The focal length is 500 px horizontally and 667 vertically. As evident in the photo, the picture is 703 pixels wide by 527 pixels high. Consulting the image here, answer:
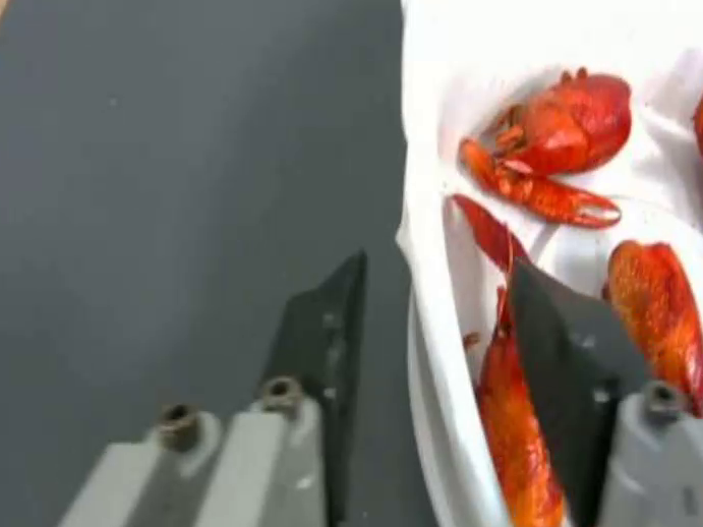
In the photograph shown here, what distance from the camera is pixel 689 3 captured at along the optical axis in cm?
18.4

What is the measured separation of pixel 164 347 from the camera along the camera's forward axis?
175 mm

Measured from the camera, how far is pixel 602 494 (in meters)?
0.088

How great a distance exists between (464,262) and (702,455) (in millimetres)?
114

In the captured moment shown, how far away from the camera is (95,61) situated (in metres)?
0.209

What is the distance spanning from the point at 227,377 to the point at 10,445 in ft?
0.214

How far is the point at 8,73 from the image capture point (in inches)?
7.93

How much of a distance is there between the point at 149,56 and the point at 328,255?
97 mm

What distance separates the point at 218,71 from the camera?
0.704 ft

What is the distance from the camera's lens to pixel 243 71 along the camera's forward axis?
0.708 feet

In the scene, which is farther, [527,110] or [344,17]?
[344,17]

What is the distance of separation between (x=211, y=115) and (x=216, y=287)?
0.186ft

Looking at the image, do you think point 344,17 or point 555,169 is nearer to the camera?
point 555,169

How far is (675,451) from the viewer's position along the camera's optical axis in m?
0.068

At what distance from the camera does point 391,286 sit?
0.191 metres

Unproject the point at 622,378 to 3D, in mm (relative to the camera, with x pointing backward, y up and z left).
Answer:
(-83, -15, -48)

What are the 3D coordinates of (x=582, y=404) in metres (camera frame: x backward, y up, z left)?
(-0.087, -0.020, -0.043)

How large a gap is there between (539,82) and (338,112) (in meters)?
0.083

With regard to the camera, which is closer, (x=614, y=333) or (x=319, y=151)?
(x=614, y=333)

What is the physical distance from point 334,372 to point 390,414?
0.295 ft

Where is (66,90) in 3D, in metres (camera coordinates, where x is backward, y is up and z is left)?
(-0.203, 0.050, 0.109)

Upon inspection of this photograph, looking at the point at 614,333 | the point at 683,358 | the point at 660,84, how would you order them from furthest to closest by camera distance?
the point at 660,84, the point at 683,358, the point at 614,333

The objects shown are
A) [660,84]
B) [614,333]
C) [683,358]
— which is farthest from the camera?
[660,84]
